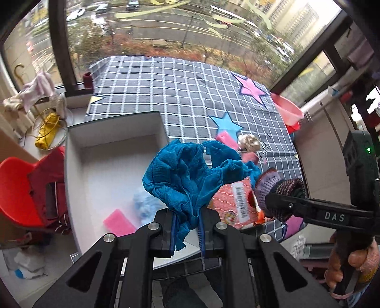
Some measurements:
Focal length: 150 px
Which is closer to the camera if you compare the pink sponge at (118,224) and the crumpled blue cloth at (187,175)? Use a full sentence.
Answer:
Of the two, the pink sponge at (118,224) and the crumpled blue cloth at (187,175), the one nearest the camera is the crumpled blue cloth.
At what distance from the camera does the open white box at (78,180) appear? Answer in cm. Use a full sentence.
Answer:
Measured from the camera, the open white box at (78,180) is 24.4cm away.
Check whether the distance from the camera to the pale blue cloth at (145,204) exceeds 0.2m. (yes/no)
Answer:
yes
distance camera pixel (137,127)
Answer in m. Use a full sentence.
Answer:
The distance from the camera to pixel (137,127) is 0.315m.
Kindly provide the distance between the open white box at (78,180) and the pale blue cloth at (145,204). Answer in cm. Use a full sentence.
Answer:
The estimated distance from the pale blue cloth at (145,204) to the open white box at (78,180) is 15.5cm.
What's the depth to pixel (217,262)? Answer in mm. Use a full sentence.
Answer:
Relative to the camera, pixel (217,262) sits at a depth of 285mm.
